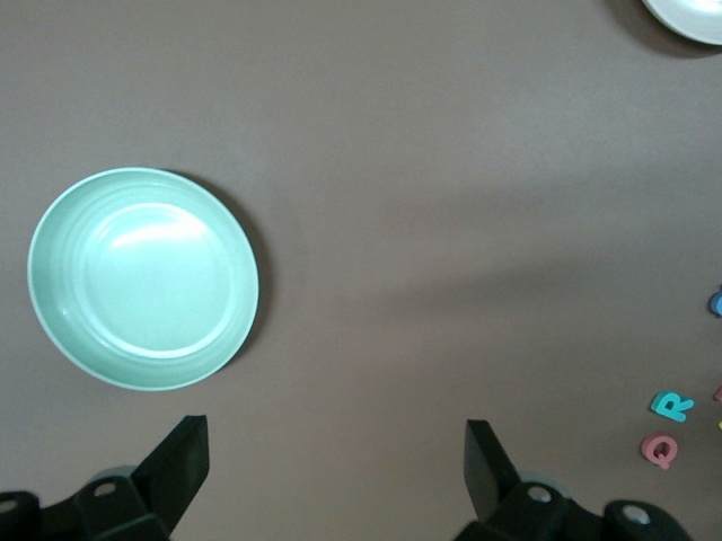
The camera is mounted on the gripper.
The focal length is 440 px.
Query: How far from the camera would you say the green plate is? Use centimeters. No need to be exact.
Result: 40
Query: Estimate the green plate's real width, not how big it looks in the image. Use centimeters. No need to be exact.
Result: 20
